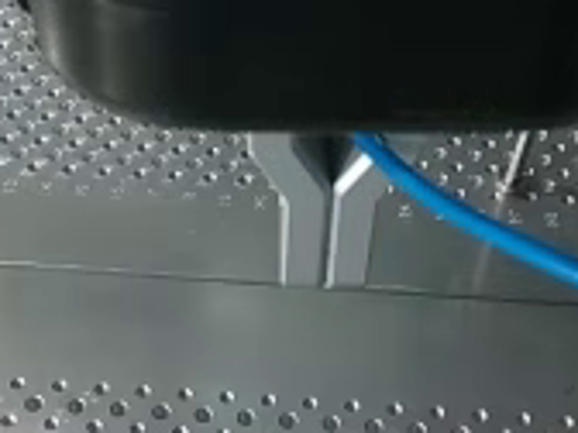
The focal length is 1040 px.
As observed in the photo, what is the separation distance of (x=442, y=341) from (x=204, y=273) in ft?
0.412

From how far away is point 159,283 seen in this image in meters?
0.536

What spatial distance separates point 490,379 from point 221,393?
0.130 metres

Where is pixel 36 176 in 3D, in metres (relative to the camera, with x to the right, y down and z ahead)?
(-0.141, -0.022, 0.579)

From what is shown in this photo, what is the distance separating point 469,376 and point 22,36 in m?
0.351

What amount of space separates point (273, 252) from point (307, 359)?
0.068 m

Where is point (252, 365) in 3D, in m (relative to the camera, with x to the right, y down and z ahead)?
(-0.018, 0.073, 0.508)

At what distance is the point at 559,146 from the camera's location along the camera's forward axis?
61.6cm

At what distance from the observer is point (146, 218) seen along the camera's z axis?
56.4 centimetres

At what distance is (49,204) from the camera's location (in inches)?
22.29

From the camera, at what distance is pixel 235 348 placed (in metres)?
0.514

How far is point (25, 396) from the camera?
1.606ft

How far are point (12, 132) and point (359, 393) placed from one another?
0.256 meters

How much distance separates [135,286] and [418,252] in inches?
5.91

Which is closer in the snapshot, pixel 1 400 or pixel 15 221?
pixel 1 400

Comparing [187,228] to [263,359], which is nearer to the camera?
[263,359]

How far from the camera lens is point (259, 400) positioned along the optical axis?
19.53 inches

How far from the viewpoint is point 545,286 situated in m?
0.549

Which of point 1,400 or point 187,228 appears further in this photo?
point 187,228

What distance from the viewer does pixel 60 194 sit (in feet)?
1.875

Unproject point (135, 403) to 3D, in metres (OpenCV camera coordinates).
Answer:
(-0.072, 0.088, 0.491)
